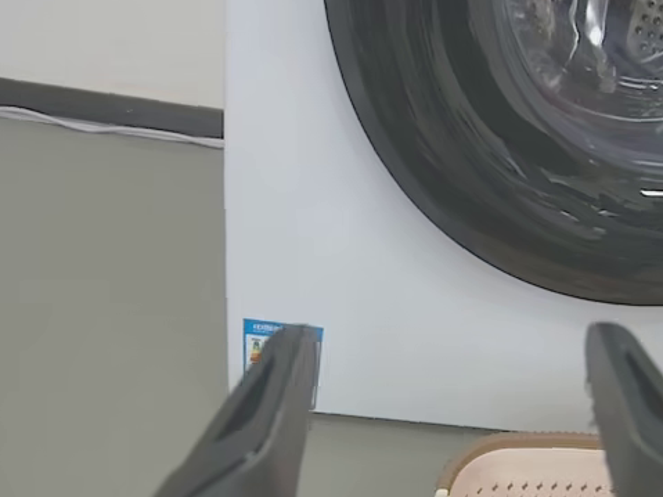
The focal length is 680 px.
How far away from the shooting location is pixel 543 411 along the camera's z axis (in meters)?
0.628

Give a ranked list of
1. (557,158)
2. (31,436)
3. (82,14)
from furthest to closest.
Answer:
(82,14) > (31,436) > (557,158)

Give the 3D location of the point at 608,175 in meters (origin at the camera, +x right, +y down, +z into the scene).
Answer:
(0.194, -0.052, 0.455)

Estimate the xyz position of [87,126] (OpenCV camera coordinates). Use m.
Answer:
(-0.346, -0.177, 1.055)

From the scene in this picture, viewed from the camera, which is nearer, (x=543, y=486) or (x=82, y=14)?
(x=543, y=486)

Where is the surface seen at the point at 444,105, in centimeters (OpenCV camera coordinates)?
(7.3, -9.3, 43.5)

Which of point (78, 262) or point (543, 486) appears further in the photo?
point (78, 262)

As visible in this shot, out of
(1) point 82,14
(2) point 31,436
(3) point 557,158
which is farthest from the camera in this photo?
(1) point 82,14

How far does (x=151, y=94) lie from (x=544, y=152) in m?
0.716

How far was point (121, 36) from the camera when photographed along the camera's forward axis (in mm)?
984

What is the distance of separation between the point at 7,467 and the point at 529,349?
0.459 m

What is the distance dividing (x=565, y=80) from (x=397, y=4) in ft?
0.422

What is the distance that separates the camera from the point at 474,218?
0.464 m

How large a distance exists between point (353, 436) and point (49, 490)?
0.261m

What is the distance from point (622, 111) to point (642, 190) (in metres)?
0.059

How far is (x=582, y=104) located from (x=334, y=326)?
0.902ft

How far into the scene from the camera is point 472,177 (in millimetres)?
453

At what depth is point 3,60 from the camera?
103.4 cm

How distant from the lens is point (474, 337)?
0.578m

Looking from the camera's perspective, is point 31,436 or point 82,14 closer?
point 31,436

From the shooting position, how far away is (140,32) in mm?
975

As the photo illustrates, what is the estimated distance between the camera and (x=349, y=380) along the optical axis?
0.630 m

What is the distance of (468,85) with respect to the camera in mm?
431
